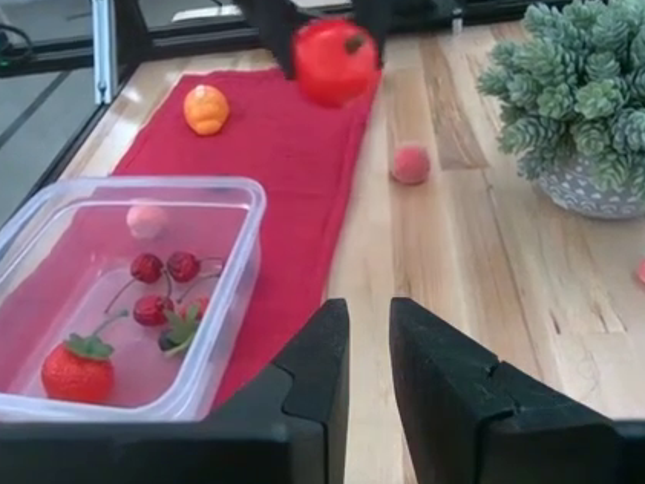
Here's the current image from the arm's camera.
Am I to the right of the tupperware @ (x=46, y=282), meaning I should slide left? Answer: Yes.
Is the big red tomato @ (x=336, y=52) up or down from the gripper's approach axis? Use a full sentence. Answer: For pointing at the big red tomato @ (x=336, y=52), the required vertical shift in the gripper frame is up.
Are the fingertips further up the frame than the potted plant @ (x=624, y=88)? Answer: No.
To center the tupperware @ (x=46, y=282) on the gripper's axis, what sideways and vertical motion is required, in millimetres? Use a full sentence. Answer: To line the gripper up with the tupperware @ (x=46, y=282) in its own frame, it should move 198 mm to the left and 96 mm down.
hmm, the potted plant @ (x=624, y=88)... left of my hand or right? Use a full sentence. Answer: The potted plant @ (x=624, y=88) is positioned to the gripper's right.
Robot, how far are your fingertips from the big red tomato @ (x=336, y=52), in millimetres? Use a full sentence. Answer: The distance from the fingertips to the big red tomato @ (x=336, y=52) is 228 mm.
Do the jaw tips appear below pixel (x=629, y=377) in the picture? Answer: No.
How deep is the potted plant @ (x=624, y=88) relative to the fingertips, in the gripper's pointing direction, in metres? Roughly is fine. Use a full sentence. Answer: Looking down the gripper's axis, the fingertips are behind the potted plant @ (x=624, y=88) by 0.18 m.
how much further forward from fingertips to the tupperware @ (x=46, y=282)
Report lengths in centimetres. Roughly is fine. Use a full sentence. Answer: The axial distance from the jaws to the tupperware @ (x=46, y=282) is 21 cm.
